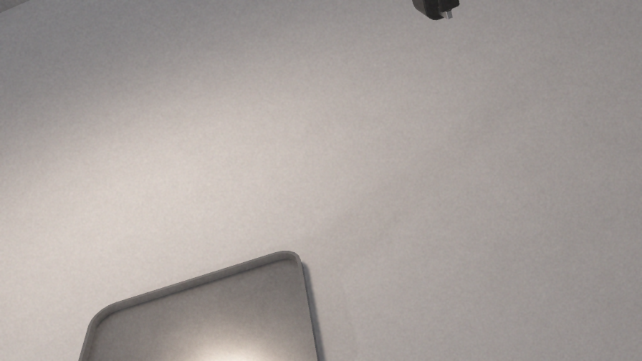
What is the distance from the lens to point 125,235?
0.85 meters

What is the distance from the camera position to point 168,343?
0.63 m

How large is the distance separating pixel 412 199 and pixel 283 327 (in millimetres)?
227

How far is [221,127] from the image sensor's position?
1069 mm

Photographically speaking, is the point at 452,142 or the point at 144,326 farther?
the point at 452,142

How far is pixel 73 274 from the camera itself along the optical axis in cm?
80.2

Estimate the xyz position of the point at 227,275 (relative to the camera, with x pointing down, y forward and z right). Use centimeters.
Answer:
(10.8, 70.0, -10.6)

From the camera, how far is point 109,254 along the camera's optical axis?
818mm

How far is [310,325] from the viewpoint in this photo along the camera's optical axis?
1.916ft

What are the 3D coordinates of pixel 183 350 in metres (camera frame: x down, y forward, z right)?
(0.170, 0.618, -0.137)

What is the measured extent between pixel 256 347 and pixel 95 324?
21.3 centimetres

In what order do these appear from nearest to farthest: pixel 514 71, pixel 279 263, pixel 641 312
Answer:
pixel 641 312 → pixel 279 263 → pixel 514 71

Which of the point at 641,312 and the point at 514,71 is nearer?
the point at 641,312

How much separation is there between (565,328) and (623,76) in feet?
1.50

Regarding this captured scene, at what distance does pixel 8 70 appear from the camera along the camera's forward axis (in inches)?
74.66

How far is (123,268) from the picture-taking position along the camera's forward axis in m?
0.78

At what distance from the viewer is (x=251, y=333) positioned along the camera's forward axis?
2.005 ft

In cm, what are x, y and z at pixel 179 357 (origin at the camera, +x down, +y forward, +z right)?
(17.5, 61.1, -14.0)

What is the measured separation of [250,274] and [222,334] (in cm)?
8.8

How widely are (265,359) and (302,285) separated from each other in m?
0.09

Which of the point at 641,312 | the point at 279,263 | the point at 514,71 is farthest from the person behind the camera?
the point at 514,71

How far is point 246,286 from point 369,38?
711mm
